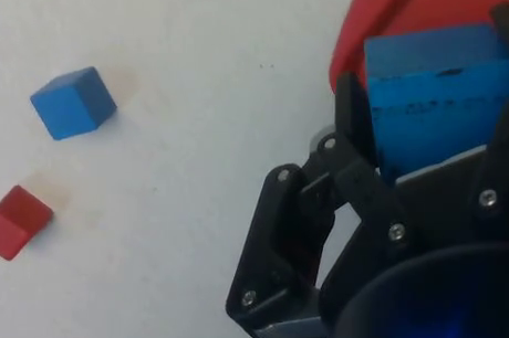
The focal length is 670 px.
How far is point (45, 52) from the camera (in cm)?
39.1
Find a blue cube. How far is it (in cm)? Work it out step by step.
Pixel: (72, 102)
Edges: (42, 121), (106, 87)
Span in pixels = √((106 − 42)² + (121 − 87)²) = 72 px
True span ≈ 3.9 cm
Distance = focal length × true span / span in pixels = 670 × 3.9 / 72 = 36.3 cm
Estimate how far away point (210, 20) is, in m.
0.37
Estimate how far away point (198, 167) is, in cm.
41.8
